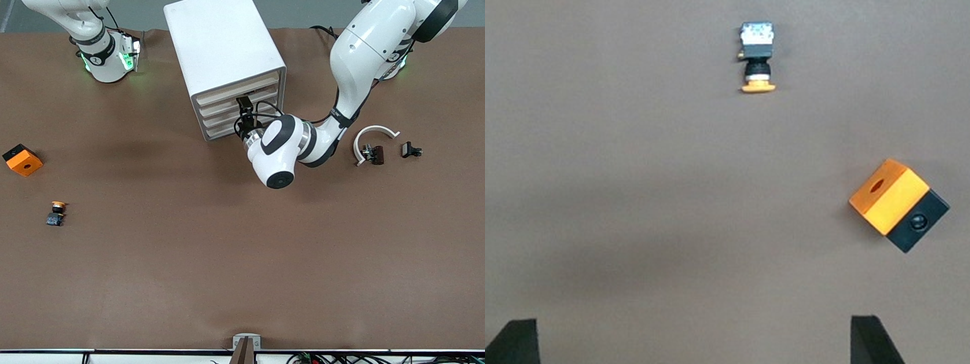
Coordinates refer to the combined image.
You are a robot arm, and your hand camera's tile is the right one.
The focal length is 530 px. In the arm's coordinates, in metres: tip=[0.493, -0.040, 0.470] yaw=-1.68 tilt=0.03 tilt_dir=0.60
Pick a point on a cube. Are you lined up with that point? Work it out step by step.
Cube: pixel (897, 206)
Going straight down, the gripper lands at: (726, 148)
Error right in the image ≈ 0.184 m
Error up in the image ≈ -0.056 m
Image right, in the arm's axes = (cos(yaw), sin(yaw)) = (cos(-1.68), sin(-1.68)) = (-0.109, -0.994)
Image up, in the arm's axes = (-sin(yaw), cos(yaw)) = (0.994, -0.109)
Move = error right · image right + error up · image up = 0.184 · (-0.109, -0.994) + (-0.056) · (0.994, -0.109) = (-0.076, -0.177) m
Target = tip + move = (0.493, -0.040) + (-0.076, -0.177) = (0.417, -0.217) m
Distance to move = √((-0.076)² + (-0.177)²) = 0.193 m
Lined up (within 0.02 m)? 0.193 ≥ 0.02, so no
